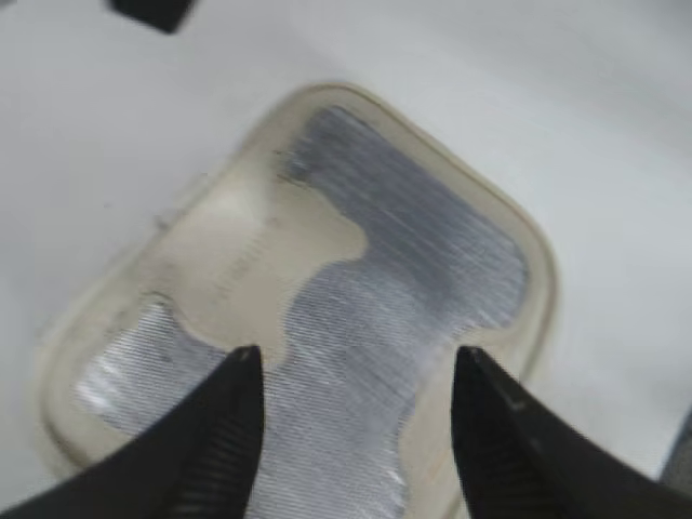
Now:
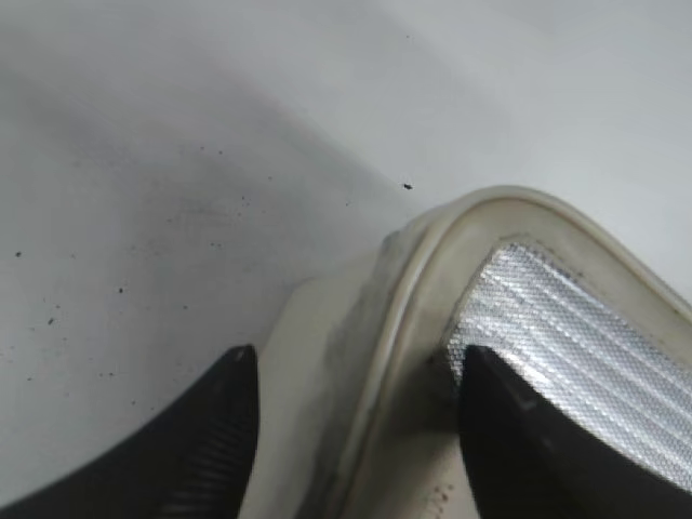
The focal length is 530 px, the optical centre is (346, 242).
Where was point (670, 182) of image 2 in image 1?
[579, 192]
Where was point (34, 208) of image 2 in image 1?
[100, 167]
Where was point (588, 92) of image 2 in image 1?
[506, 127]
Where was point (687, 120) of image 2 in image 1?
[595, 151]
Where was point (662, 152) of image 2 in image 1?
[571, 172]
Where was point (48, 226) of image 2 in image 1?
[106, 178]
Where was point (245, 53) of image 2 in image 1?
[250, 92]
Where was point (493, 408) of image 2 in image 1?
on the gripper
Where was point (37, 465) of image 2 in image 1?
[63, 316]
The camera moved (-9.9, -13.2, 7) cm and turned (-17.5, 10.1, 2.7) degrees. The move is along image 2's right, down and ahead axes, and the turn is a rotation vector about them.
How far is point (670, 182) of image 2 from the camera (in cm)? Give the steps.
In image 1: (579, 192)
Lens distortion: small
Without the rotation = (579, 192) rotated by (17.5, -10.1, -2.7) degrees = (481, 17)
Shift in x = 481 - 670 = -189 px
Pixels from centre = 481 - 346 = 135 px
Depth = (focal length * move right - pixels from centre * move ahead) / shift = (530 * (-9.9) - 135 * 7) / (-189) = (-5247 - 945) / (-189) = -6192 / (-189) = 32.8 cm
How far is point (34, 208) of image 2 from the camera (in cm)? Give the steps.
In image 1: (100, 167)
Lens distortion: small
Without the rotation = (100, 167) rotated by (17.5, -10.1, -2.7) degrees = (-68, -14)
Shift in y = -14 - 208 = -222 px
Pixels from centre = -14 - 242 = -256 px
Depth = (focal length * move down - pixels from centre * move ahead) / shift = (530 * (-13.2) - (-256) * 7) / (-222) = (-6996 - (-1792)) / (-222) = -5204 / (-222) = 23.4 cm
